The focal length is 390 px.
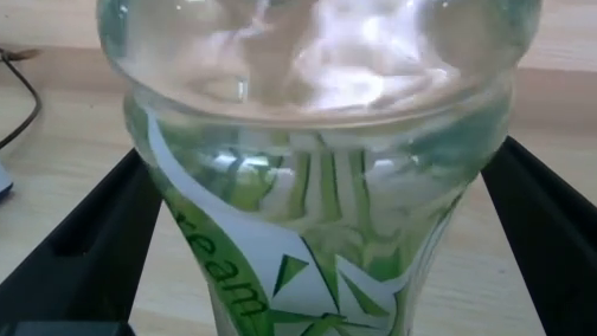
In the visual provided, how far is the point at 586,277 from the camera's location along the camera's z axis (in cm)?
7.5

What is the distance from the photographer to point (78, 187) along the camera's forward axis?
0.30 metres

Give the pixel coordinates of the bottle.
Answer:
(312, 180)

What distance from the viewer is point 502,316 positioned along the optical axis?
0.20 m

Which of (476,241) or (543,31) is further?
(543,31)

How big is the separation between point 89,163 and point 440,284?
281mm

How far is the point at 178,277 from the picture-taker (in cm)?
22.6

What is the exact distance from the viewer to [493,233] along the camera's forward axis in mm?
236

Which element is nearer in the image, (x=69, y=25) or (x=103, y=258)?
(x=103, y=258)

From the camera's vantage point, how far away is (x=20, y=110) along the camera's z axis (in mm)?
401

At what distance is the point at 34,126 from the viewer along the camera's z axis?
14.84 inches

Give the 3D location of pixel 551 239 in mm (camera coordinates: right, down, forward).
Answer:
(56, 16, 85)

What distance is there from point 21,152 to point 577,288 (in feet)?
1.33

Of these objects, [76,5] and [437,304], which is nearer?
[437,304]

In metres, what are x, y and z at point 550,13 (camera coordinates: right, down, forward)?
(0.245, -0.151, 0.368)

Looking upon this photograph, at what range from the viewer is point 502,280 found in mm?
210

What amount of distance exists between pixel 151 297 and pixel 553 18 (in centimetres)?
42.6

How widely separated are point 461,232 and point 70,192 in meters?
0.28
